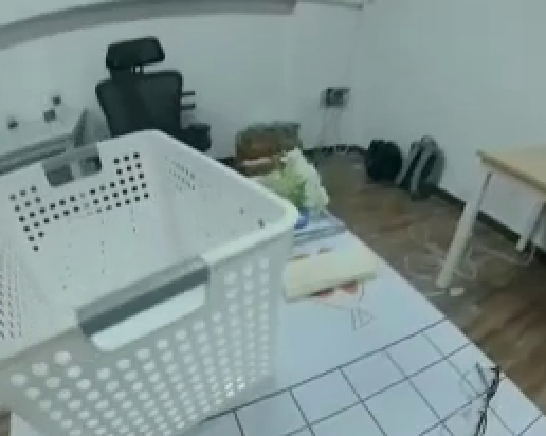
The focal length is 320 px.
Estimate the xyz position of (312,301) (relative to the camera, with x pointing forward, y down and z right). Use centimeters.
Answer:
(46.7, 12.5, 5.9)

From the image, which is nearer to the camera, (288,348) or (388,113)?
(288,348)

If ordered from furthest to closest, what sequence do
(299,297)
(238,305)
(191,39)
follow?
(191,39) > (299,297) > (238,305)

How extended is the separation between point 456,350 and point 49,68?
2884mm

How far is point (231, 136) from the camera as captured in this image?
2.985m

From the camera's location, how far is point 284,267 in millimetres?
265

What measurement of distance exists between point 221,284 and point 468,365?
1.170 ft

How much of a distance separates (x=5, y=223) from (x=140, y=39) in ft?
6.375

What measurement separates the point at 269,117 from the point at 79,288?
9.242 ft

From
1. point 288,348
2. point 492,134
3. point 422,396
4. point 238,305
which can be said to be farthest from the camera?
point 492,134

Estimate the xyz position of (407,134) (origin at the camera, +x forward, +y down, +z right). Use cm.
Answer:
(277.6, -78.1, 118.6)

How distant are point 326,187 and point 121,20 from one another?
6.765 ft

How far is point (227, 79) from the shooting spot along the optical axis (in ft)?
9.013

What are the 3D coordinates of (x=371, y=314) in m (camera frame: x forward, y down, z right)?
(0.440, 0.138, 0.145)

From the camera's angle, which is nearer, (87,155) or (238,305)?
(238,305)

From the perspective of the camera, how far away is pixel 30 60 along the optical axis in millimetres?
2012

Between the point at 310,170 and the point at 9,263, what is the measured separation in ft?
1.732

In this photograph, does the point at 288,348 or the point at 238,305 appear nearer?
the point at 238,305

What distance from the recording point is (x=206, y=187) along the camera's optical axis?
36.7 centimetres

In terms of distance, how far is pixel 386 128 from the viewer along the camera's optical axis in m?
2.986

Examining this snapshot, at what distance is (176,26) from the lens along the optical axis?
2.393m

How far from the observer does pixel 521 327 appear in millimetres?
1340

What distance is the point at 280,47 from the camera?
2809mm
